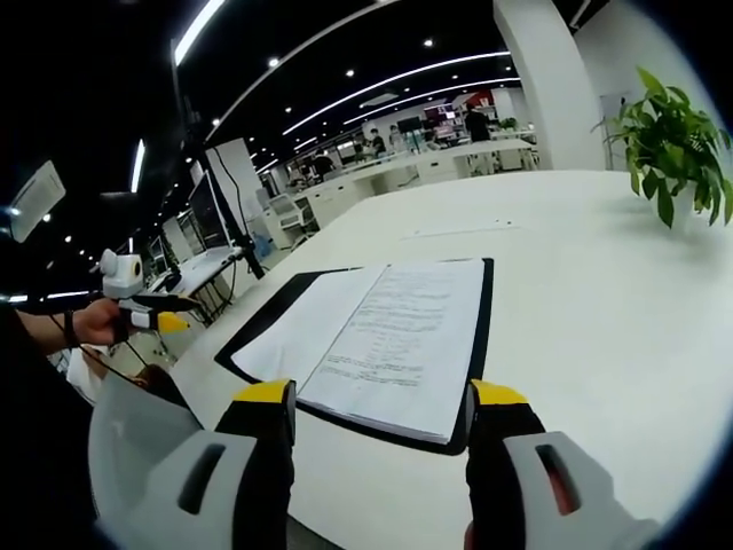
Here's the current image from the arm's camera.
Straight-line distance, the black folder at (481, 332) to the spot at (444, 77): 685 cm.
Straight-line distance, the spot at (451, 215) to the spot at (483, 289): 35 cm.
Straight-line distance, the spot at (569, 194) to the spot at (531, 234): 32 cm.
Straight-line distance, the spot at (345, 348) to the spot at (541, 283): 29 cm.
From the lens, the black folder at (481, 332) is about 26 cm away.
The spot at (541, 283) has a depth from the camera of 29 cm.
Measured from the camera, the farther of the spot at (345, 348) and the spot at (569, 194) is the spot at (569, 194).
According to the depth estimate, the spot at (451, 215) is 62 cm from the camera.
